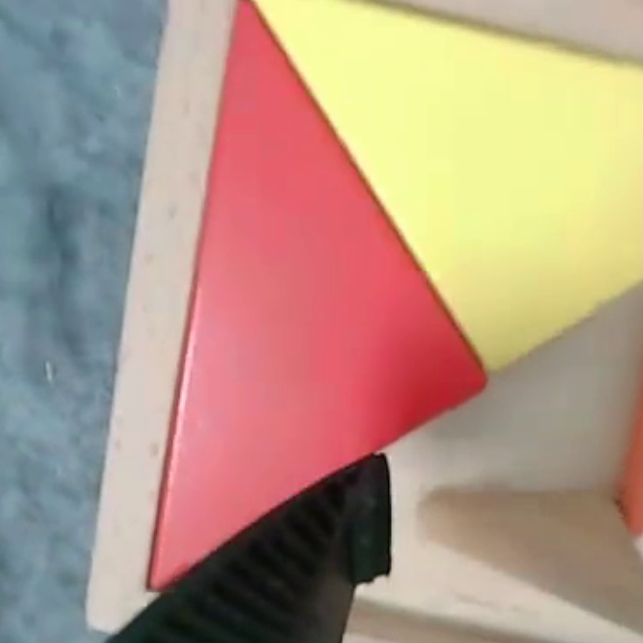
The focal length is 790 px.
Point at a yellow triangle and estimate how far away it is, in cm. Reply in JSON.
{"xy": [544, 175], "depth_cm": 12.5}
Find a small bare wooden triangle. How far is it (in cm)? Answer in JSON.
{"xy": [563, 542], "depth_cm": 13.7}
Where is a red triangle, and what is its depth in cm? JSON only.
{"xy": [324, 345], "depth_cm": 13.1}
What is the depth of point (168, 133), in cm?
12.4
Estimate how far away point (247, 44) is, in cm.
12.2
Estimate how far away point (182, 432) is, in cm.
13.5
